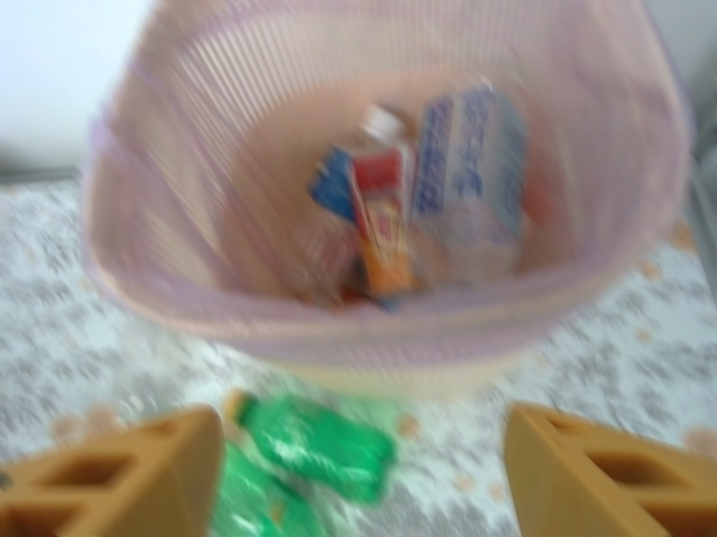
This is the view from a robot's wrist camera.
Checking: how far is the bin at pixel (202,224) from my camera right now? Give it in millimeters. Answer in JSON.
{"result_mm": 267}

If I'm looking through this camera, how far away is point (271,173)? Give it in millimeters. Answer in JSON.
{"result_mm": 372}

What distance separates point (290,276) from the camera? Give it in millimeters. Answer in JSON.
{"result_mm": 372}

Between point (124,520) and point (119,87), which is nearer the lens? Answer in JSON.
{"result": "point (124,520)"}

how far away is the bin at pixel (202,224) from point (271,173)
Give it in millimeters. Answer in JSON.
{"result_mm": 119}

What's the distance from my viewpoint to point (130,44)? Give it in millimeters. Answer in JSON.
{"result_mm": 482}

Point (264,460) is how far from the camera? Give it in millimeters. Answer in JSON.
{"result_mm": 382}

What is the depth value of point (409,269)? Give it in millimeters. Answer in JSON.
{"result_mm": 278}

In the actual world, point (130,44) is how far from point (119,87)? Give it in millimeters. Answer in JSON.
{"result_mm": 335}

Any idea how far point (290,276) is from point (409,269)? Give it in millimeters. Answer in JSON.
{"result_mm": 130}

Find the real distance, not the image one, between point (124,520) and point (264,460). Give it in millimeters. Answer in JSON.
{"result_mm": 354}

